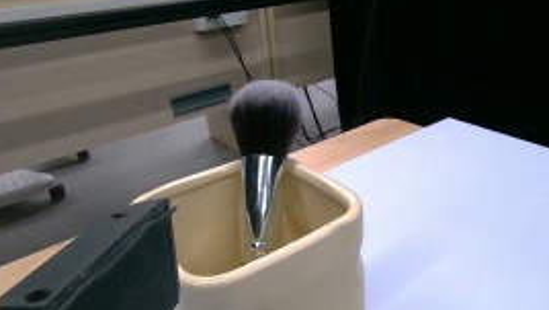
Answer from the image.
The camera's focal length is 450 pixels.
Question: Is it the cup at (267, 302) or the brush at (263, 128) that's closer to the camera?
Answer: the cup

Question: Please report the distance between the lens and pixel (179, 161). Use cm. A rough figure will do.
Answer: 201 centimeters

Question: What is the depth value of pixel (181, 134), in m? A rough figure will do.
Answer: 2.31 meters

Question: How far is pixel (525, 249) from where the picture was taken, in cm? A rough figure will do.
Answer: 30 centimeters

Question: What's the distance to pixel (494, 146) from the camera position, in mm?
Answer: 452 millimeters

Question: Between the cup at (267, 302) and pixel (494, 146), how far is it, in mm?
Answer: 385 millimeters

